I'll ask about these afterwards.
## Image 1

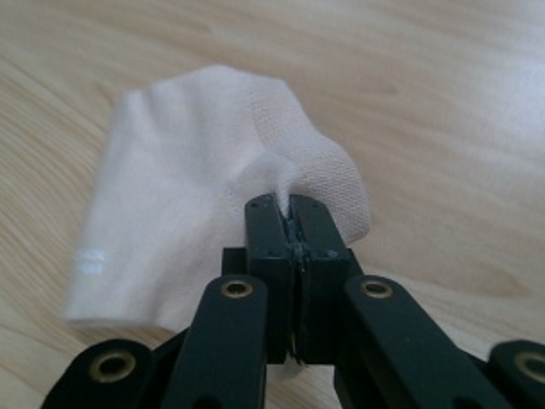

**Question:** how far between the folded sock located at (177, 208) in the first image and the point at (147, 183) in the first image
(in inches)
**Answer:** 0.5 in

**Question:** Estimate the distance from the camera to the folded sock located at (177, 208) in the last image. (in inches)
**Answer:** 3.9 in

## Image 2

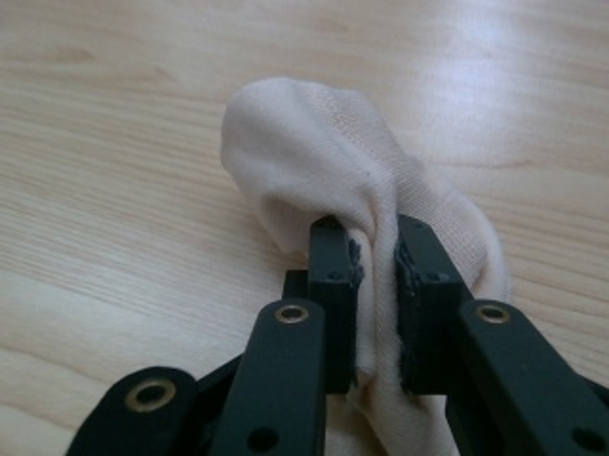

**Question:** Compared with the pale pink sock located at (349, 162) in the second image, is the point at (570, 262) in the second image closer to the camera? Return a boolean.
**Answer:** false

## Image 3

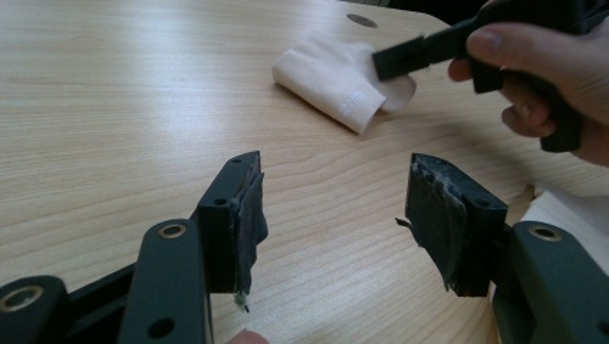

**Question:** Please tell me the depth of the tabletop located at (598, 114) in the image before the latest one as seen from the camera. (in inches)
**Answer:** 6.1 in

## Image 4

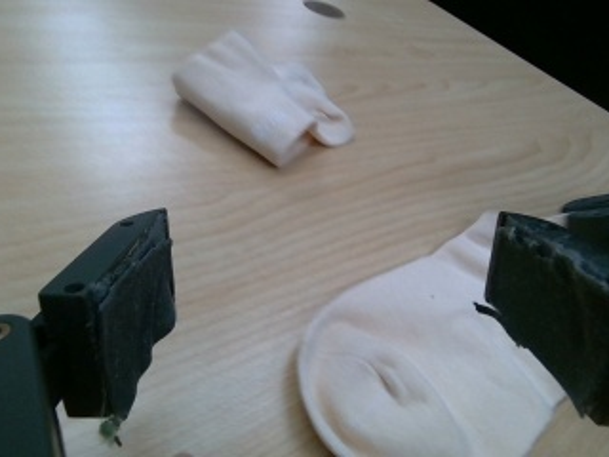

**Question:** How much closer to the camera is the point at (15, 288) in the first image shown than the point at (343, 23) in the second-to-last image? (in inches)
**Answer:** 11.3 in

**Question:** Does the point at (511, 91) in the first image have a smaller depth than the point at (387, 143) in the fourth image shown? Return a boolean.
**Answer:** true

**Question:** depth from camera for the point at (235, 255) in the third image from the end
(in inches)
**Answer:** 4.9 in

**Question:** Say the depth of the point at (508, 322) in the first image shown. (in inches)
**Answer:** 4.8 in

